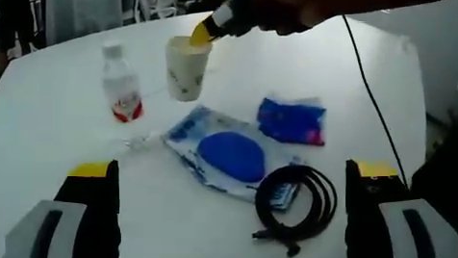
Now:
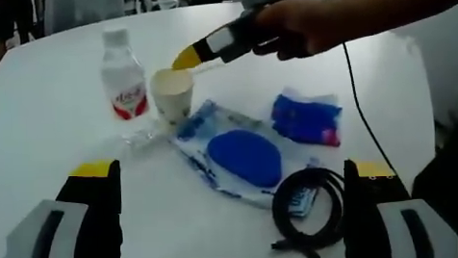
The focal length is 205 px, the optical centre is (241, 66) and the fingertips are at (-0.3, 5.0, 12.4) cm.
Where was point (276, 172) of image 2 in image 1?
[260, 169]
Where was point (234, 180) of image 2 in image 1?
[221, 176]
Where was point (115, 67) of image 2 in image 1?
[114, 75]
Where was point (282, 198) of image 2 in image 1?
[264, 193]
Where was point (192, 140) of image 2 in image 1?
[184, 140]
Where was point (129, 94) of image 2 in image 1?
[126, 100]
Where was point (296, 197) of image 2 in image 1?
[278, 192]
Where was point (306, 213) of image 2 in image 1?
[286, 206]
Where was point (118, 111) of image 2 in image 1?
[117, 115]
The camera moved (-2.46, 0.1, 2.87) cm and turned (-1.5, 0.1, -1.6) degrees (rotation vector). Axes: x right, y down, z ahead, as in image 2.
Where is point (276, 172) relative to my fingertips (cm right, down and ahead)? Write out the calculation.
Same point in image 1: (260, 169)
Lens distortion: too large to triangulate
Estimated depth ≈ 24.7 cm
Right of the camera ≈ 4.7 cm
Down from the camera ≈ 14.3 cm
Offset = (right, down, depth) - fingertips = (4.7, 14.3, 24.7) - (-0.3, 5.0, 12.4) = (5.0, 9.3, 12.3) cm
Between the fingers? no
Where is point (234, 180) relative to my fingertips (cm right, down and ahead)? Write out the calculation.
Same point in image 1: (221, 176)
Lens distortion: too large to triangulate
Estimated depth ≈ 23.5 cm
Right of the camera ≈ -0.9 cm
Down from the camera ≈ 14.7 cm
Offset = (right, down, depth) - fingertips = (-0.9, 14.7, 23.5) - (-0.3, 5.0, 12.4) = (-0.6, 9.7, 11.1) cm
Between the fingers? no
